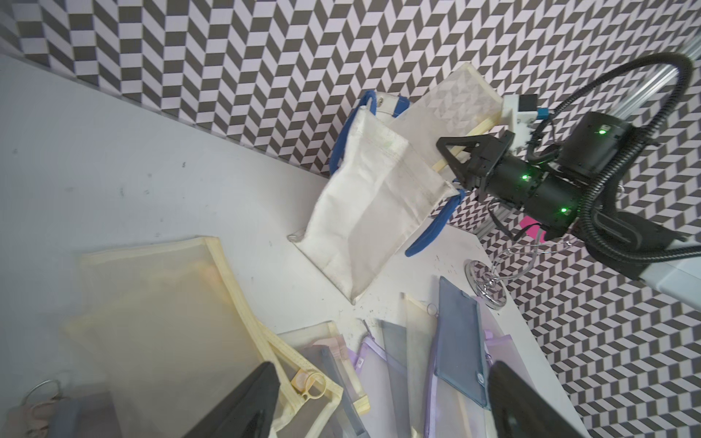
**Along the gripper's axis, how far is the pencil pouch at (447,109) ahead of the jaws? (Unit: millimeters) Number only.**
393

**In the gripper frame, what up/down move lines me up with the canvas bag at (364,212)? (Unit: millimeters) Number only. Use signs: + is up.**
-55

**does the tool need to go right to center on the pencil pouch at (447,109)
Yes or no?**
yes

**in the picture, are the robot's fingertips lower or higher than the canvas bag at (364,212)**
lower

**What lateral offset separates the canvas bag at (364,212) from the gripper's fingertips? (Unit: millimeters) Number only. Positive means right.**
-4

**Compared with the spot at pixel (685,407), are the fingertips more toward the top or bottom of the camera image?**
top

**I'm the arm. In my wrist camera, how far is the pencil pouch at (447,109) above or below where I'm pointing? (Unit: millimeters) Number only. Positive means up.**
72

